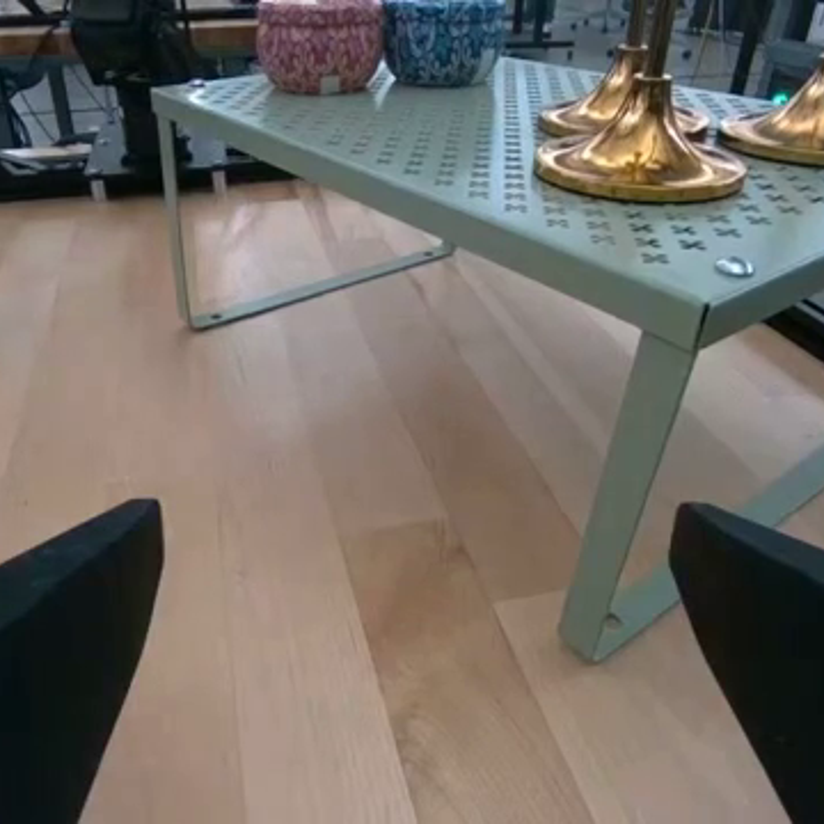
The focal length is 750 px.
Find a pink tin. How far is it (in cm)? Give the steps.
Position in the image: (321, 49)
Endpoints: (257, 46), (381, 46)
Span in pixels = 381 - 257 = 124 px
Actual span ≈ 6.0 cm
Distance = focal length * actual span / span in pixels = 750 * 6.0 / 124 = 36.3 cm
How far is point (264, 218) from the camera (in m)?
0.619
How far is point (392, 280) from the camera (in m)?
0.508
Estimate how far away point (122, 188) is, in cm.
66.3
